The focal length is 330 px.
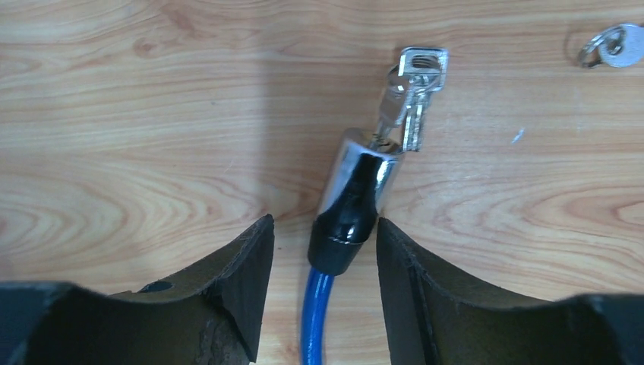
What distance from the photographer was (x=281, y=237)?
15.9 centimetres

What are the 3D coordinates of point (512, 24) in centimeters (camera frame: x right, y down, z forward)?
(6.7, -5.8, 11.8)

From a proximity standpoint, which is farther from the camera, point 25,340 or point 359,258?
point 359,258

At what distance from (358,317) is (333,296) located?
0.019 meters

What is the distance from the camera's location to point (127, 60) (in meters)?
0.134

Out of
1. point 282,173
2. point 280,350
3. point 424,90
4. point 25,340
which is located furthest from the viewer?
point 280,350

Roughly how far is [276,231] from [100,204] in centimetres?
8.8

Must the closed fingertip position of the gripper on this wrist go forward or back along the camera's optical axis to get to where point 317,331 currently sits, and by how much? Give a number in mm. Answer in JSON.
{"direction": "forward", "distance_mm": 20}

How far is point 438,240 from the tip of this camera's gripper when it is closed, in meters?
0.054

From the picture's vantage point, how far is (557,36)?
11.8cm

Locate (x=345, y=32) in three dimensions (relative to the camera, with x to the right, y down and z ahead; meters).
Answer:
(0.007, -0.058, 0.124)

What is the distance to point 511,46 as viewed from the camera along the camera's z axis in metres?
0.121

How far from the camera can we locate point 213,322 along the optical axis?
0.218ft

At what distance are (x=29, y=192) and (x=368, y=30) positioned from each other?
0.179 meters

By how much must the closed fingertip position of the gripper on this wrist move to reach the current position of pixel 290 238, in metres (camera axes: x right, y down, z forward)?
(-0.017, 0.008, 0.009)

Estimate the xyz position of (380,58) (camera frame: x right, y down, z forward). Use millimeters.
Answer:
(20, -49, 126)

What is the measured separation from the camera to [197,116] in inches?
5.53

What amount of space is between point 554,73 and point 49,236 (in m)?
0.246

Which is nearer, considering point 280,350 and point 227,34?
point 227,34

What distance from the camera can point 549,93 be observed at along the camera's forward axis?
0.125 m

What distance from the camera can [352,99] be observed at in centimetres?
13.2

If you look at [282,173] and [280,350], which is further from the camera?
[280,350]

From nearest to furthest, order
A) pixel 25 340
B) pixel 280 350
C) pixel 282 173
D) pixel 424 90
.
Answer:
pixel 25 340 < pixel 424 90 < pixel 282 173 < pixel 280 350

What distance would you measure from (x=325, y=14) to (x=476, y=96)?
6.6 centimetres

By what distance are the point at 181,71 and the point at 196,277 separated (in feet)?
0.304

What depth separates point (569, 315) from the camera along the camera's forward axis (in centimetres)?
3.6

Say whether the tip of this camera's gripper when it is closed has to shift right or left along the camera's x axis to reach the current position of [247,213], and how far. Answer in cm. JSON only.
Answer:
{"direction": "left", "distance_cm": 3.7}
